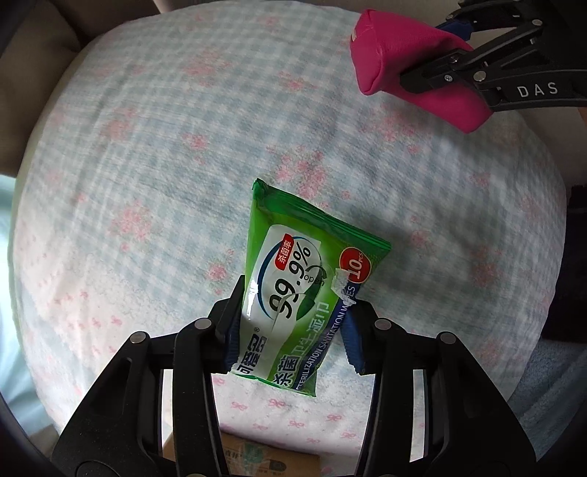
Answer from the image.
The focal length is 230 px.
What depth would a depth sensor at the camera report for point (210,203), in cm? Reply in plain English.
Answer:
Approximately 17.9 cm.
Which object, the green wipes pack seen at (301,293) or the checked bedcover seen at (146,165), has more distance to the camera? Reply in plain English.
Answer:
The checked bedcover sits farther back.
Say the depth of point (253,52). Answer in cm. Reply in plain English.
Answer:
Depth: 18.5 cm.
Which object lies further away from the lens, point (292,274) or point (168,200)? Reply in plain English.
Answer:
Point (168,200) is deeper.
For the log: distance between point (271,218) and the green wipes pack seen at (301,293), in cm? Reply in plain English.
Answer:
Approximately 3.4 cm.
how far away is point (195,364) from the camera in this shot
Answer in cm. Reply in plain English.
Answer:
Its depth is about 5.5 cm.
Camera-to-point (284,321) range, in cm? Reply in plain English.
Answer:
The depth is 9.0 cm.
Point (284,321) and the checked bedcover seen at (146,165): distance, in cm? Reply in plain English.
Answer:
Around 19.5 cm, point to point.
